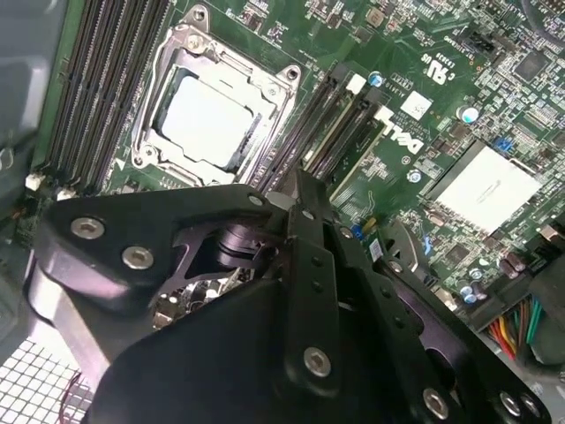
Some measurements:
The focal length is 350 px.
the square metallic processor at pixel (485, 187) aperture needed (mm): 46
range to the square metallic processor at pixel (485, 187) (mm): 199
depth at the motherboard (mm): 191
